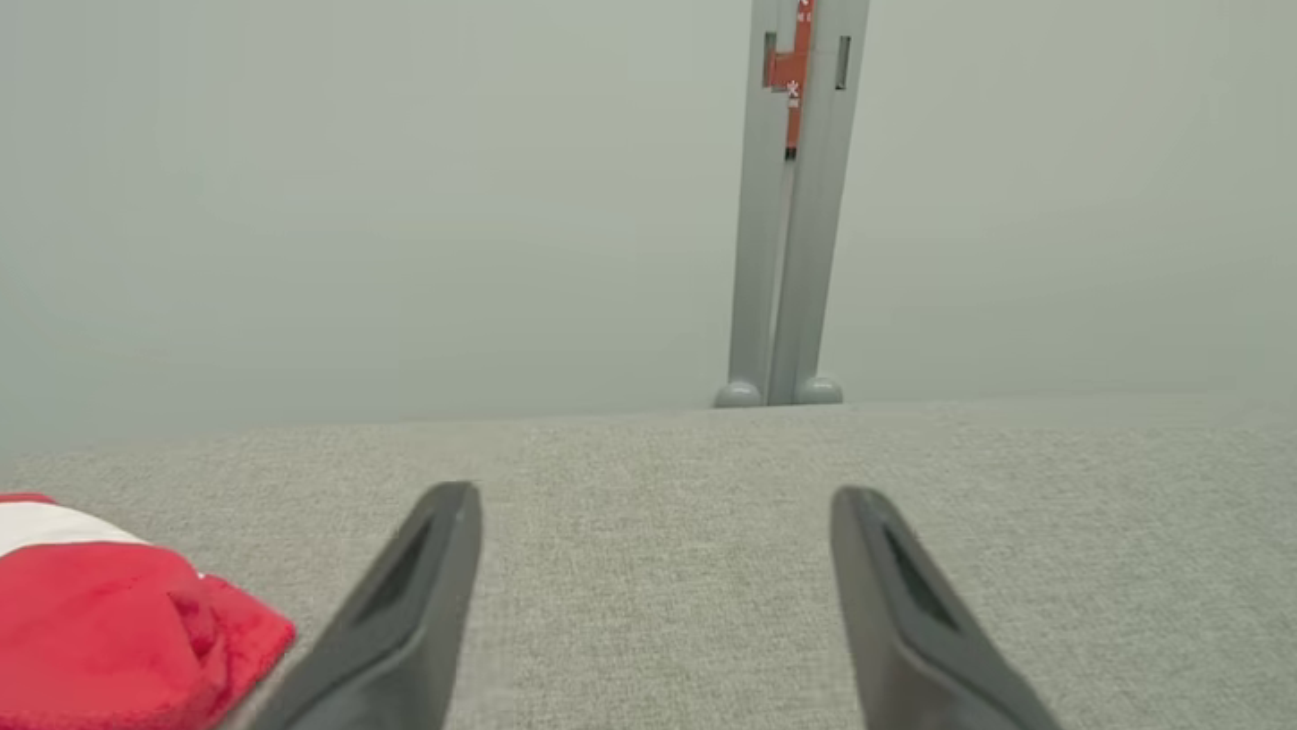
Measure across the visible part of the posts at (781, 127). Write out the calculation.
Real span: about 8.1 cm
Opposite edges: (744, 124), (852, 134)
Span in the image = sqrt((852 - 744)^2 + (134 - 124)^2) = 108 px
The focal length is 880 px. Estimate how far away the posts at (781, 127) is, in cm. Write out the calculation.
Depth = focal length * real span / span in the image = 880 * 8.1 / 108 = 66.0 cm
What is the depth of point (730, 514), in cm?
31.8
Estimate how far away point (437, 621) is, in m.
0.09
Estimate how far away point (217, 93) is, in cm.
57.3
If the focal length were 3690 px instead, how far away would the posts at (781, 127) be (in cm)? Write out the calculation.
Depth = focal length * real span / span in the image = 3690 * 8.1 / 108 = 276.8 cm
